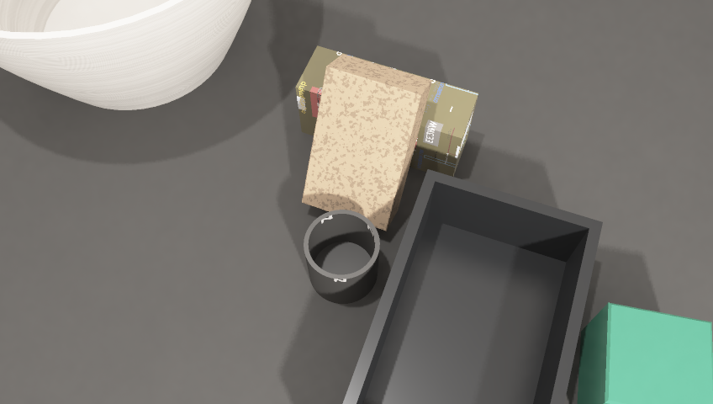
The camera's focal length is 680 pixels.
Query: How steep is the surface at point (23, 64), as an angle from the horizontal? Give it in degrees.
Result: Approximately 74 degrees.
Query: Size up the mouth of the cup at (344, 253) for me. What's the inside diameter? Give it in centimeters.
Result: Approximately 4 cm.
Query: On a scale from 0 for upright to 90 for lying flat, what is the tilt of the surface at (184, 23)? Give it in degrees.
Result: Approximately 14 degrees.
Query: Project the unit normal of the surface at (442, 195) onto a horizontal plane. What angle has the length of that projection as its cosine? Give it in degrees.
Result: Approximately 0 degrees.
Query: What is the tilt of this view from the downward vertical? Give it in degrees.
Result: Approximately 28 degrees.
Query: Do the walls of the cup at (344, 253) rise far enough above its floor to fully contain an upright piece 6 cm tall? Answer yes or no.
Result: No.
